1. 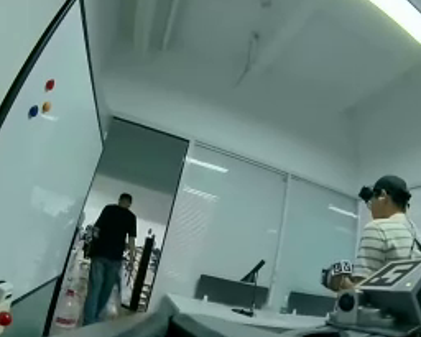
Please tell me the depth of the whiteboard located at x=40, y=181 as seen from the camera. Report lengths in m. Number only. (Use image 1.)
0.60
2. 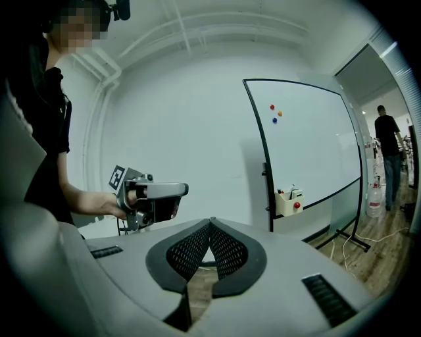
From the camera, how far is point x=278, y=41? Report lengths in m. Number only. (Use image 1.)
2.27
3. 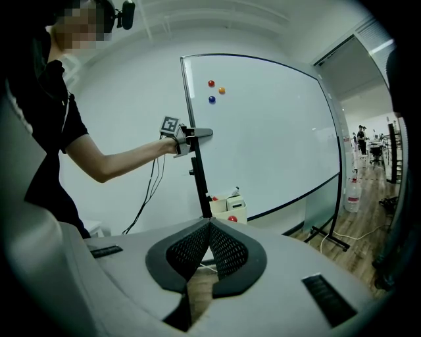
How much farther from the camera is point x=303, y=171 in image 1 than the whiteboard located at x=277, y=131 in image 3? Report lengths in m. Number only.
2.39
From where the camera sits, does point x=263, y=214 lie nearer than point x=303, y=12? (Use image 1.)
nope
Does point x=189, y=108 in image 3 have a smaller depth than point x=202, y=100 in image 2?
yep
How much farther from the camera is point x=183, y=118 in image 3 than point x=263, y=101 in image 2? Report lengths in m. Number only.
0.35
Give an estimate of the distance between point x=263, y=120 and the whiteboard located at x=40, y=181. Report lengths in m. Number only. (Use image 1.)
2.53
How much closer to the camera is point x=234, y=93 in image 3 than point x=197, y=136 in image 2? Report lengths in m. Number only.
0.61
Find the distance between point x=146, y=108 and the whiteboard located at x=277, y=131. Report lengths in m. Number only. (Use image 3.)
1.09
